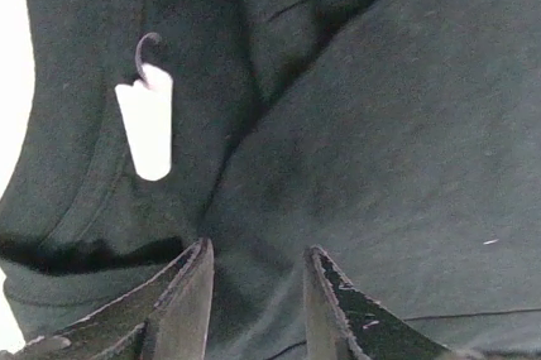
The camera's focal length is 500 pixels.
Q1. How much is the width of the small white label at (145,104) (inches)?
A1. Best guess: 0.5 in.

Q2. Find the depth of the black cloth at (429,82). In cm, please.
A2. 13.7 cm or so.

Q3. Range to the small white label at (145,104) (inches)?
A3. Depth: 5.1 in.

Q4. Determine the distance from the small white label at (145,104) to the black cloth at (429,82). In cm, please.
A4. Best guess: 7.7 cm.

